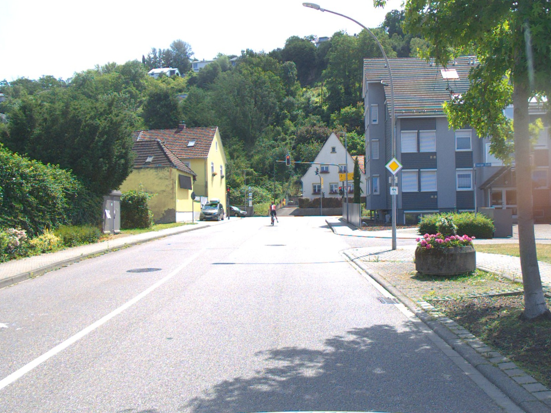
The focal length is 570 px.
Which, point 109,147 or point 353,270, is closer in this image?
point 353,270

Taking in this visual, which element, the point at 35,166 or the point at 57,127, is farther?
the point at 57,127

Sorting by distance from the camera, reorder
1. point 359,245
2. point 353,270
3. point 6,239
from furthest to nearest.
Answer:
point 359,245 > point 6,239 > point 353,270

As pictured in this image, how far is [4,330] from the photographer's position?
749 cm

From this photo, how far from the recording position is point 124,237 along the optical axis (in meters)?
28.3

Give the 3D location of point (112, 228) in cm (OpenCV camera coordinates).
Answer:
(-823, 107, 2894)

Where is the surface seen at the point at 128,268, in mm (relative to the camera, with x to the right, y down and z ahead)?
(-3751, 1522, 14597)

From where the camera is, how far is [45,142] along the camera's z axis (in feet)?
79.7

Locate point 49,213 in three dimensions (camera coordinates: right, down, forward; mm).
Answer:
(-8229, 237, 20962)

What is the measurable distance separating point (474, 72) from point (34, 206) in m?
16.2

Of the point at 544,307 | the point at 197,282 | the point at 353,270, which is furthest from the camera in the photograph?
the point at 353,270

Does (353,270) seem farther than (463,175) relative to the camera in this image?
No

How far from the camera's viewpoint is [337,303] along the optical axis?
8.67 m

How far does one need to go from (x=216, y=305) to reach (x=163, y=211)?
4080 cm

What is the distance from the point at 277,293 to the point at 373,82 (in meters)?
36.1

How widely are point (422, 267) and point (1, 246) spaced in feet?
37.5

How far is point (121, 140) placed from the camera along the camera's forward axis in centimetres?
2663

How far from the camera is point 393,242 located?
75.4ft

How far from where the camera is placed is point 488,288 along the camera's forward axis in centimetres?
944

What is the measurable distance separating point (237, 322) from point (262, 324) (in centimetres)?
36

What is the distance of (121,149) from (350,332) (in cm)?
2148

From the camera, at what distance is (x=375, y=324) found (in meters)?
7.22

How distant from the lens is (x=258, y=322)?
749 centimetres
